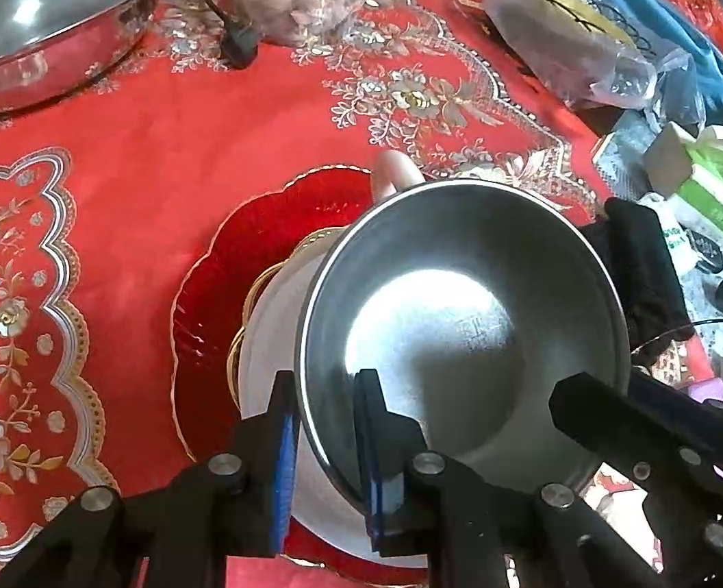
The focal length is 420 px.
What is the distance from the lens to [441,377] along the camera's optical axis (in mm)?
141

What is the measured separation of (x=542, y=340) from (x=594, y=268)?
1.28 inches

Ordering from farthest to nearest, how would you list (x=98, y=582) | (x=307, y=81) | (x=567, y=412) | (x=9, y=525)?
1. (x=307, y=81)
2. (x=9, y=525)
3. (x=567, y=412)
4. (x=98, y=582)

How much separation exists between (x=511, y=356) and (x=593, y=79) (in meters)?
0.352

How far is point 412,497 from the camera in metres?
0.074

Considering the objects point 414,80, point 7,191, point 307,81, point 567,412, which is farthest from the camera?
point 414,80

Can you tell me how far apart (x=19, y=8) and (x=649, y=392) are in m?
0.562

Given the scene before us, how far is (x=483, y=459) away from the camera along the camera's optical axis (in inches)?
5.29

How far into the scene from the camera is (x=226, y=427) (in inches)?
6.27

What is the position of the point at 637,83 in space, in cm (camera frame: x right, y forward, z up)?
(25.4, 28.5, 18.3)

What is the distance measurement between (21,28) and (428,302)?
1.542 feet

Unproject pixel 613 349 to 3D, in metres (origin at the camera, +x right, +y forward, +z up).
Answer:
(0.081, 0.117, -0.018)

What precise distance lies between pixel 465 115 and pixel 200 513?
368mm

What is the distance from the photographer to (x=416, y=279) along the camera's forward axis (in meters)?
0.142

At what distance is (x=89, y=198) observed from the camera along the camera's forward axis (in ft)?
0.753

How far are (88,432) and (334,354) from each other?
5.74 inches

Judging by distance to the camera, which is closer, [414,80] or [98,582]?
[98,582]

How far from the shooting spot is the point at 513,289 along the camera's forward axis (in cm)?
14.2

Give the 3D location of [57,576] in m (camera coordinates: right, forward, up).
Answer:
(-0.049, 0.045, -0.049)

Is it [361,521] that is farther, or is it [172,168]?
[172,168]

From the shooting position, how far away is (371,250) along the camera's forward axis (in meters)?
0.123

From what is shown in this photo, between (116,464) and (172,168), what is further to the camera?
(172,168)

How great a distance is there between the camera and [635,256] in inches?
10.96
